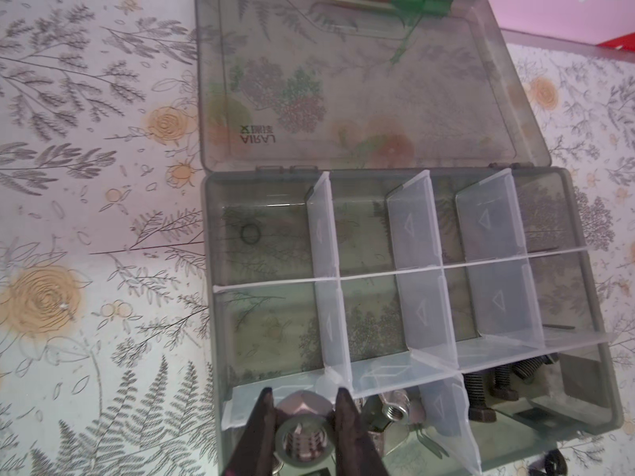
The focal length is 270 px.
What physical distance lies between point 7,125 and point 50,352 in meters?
0.150

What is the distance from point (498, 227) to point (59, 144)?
335mm

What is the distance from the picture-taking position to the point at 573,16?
1.150ft

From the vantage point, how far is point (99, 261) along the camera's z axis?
180 millimetres

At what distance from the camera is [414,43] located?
28.6cm

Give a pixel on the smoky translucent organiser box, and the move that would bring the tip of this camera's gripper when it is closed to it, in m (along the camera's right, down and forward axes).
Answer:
(369, 103), offset (0.053, -0.172, 0.167)

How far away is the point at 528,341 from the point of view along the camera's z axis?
20.0 centimetres

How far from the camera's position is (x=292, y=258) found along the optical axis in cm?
21.3

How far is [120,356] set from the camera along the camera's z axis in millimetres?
174

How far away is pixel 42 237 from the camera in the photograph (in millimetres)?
174

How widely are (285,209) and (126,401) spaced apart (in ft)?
0.549

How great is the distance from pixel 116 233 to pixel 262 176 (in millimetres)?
114

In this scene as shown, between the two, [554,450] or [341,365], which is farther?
[554,450]

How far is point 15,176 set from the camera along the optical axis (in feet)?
0.577

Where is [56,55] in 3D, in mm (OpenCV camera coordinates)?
(-194, -127, 196)

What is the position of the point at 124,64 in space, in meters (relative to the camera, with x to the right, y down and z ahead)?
(-0.151, -0.126, 0.207)

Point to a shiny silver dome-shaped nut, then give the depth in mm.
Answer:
[305, 436], 81 mm

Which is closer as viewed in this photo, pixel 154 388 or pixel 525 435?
pixel 154 388

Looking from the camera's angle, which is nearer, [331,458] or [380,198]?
[331,458]
